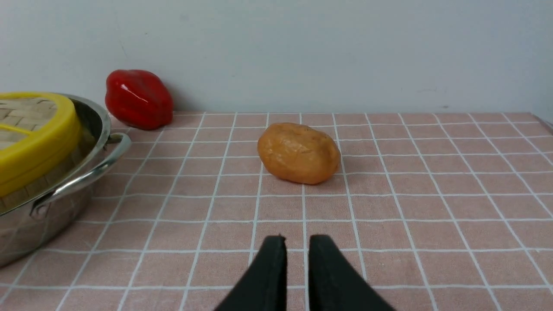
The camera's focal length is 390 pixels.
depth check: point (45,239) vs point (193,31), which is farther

Point (193,31).

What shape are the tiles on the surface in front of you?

Square or rectangular

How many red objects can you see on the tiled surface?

There is one red object on the tiles.

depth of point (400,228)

Its depth is about 345 millimeters.

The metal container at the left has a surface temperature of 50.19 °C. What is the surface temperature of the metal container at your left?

The metal container's surface temperature is 50.19 °C.

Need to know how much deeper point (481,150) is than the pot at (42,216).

Approximately 161 millimeters.

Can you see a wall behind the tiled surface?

Yes, there is

